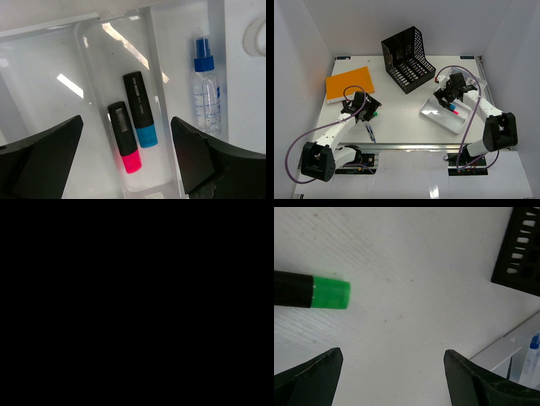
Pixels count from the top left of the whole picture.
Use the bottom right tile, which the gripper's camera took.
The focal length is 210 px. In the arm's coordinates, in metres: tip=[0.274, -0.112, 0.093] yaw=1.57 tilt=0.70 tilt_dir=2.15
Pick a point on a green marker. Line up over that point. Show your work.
Green marker: pixel (294, 292)
Where the gripper would land: (350, 314)
Error right in the picture ≈ -0.046 m
Error up in the picture ≈ 0.037 m
Picture right, in the arm's axes = (cos(yaw), sin(yaw)) = (cos(1.57), sin(1.57)) = (0.001, 1.000)
Picture up, in the arm's axes = (-sin(yaw), cos(yaw)) = (-1.000, 0.001)
Move = error right × picture right + error up × picture up = -0.046 × (0.001, 1.000) + 0.037 × (-1.000, 0.001) = (-0.037, -0.046) m
New position = tip + move = (0.274, -0.112) + (-0.037, -0.046) = (0.237, -0.158) m
Length of the move = √((-0.037)² + (-0.046)²) = 0.059 m
Already lined up (within 0.02 m)? 0.059 ≥ 0.02, so no
